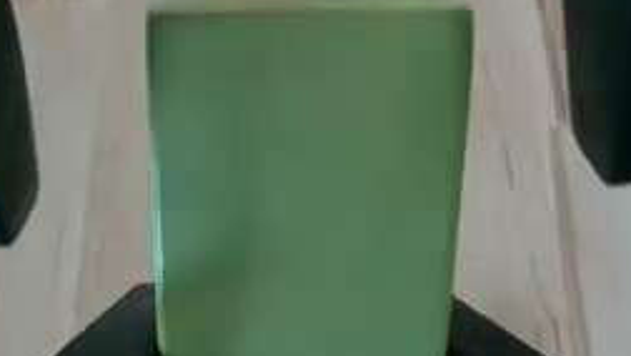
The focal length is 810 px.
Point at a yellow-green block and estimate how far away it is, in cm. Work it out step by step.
Position in the image: (309, 272)
Opposite edges: (153, 268), (451, 268)
Size in the image = 451 − 153 = 298 px
Actual size ≈ 2.9 cm
Distance from the camera = focal length × actual size / size in the image = 810 × 2.9 / 298 = 7.9 cm
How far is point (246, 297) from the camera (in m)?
0.081
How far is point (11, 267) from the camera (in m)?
0.288
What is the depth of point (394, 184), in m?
0.077
